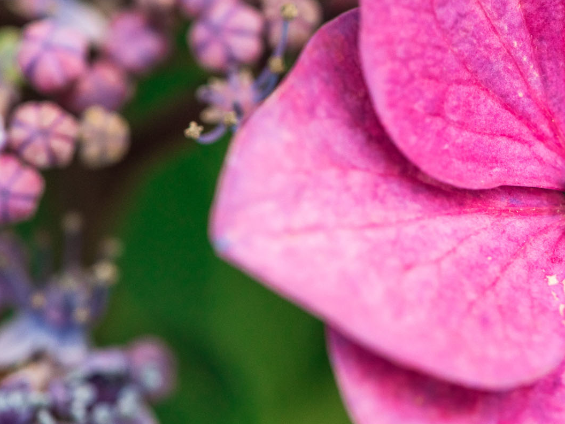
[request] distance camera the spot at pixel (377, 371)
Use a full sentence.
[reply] In this image, the depth of the spot at pixel (377, 371) is roughly 7.9 cm.
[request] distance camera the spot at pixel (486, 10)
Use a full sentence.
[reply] In this image, the depth of the spot at pixel (486, 10) is roughly 8.4 cm.
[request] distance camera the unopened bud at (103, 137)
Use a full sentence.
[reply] In this image, the depth of the unopened bud at (103, 137) is roughly 10.2 cm.
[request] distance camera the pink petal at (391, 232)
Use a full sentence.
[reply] In this image, the depth of the pink petal at (391, 232) is roughly 8.1 cm.
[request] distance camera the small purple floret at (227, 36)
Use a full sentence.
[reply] In this image, the depth of the small purple floret at (227, 36) is roughly 10.1 cm.
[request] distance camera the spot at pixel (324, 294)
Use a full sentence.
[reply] In this image, the depth of the spot at pixel (324, 294) is roughly 7.6 cm.
